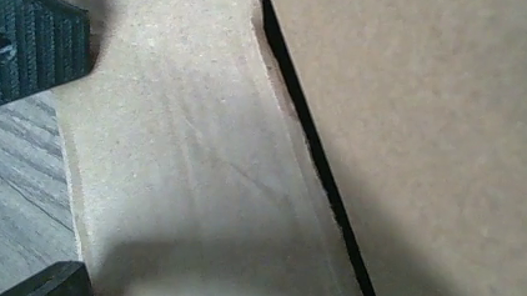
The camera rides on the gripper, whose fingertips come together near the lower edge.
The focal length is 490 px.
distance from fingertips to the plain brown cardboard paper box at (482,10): 0.064 meters
